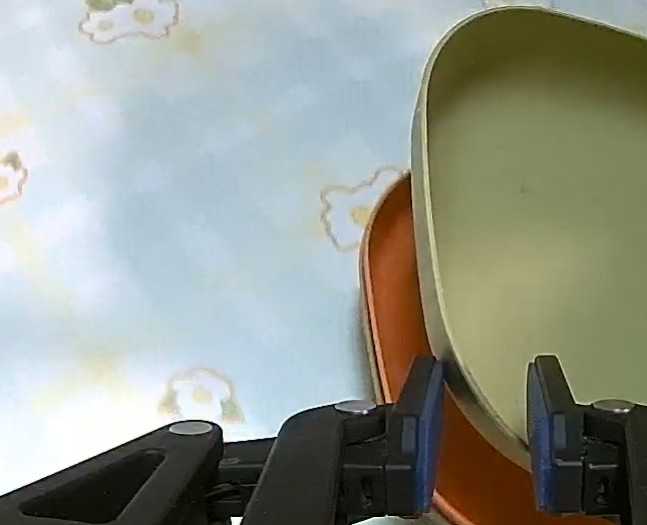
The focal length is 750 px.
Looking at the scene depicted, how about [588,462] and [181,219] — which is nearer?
[588,462]

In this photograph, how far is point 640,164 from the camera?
0.704ft

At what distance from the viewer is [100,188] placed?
27.2 centimetres

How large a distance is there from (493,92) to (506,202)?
0.111 feet

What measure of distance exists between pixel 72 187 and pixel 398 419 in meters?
0.195

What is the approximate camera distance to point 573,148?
8.28 inches

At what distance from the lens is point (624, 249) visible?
0.663ft

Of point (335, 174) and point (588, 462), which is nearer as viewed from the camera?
point (588, 462)

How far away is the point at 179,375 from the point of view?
238mm

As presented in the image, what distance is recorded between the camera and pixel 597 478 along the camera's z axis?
9.8 cm

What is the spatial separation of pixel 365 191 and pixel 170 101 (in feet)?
0.293

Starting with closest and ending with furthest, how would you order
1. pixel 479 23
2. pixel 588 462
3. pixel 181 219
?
pixel 588 462, pixel 479 23, pixel 181 219

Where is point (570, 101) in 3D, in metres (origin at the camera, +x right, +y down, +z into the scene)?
(0.074, -0.049, 0.215)

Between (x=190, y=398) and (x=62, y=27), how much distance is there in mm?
183

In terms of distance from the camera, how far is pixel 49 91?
293 mm

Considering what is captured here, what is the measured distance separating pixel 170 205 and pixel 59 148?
0.053 m

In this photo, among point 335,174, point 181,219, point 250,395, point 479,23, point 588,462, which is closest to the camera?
point 588,462

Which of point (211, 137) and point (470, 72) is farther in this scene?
point (211, 137)

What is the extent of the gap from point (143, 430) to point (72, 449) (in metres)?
0.024

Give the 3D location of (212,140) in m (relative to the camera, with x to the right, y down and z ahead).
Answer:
(-0.044, -0.047, 0.291)

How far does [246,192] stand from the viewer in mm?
280

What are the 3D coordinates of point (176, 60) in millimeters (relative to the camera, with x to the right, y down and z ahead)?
(-66, -85, 313)

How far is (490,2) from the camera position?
37.0 cm
